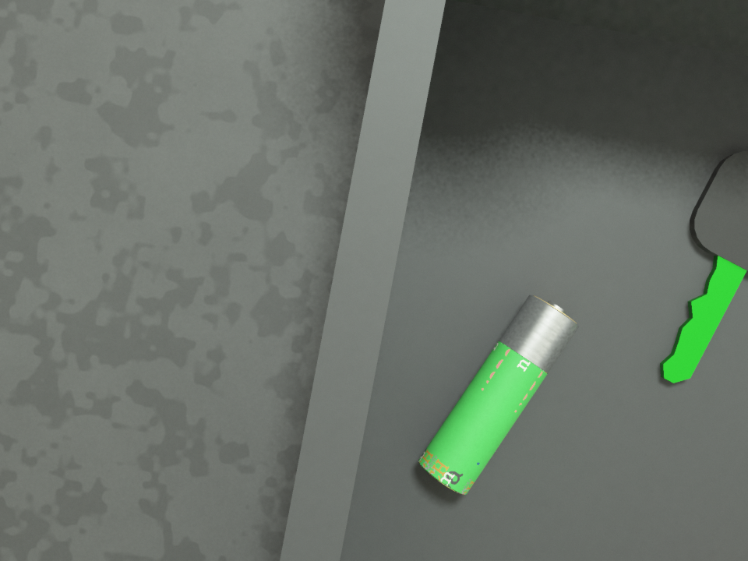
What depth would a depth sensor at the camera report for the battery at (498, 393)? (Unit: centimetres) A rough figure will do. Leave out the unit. 21
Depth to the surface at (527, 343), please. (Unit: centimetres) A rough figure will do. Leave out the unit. 21
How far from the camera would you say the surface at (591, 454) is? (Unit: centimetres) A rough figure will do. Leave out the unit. 22
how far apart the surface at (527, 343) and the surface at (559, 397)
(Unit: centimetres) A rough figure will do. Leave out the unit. 2
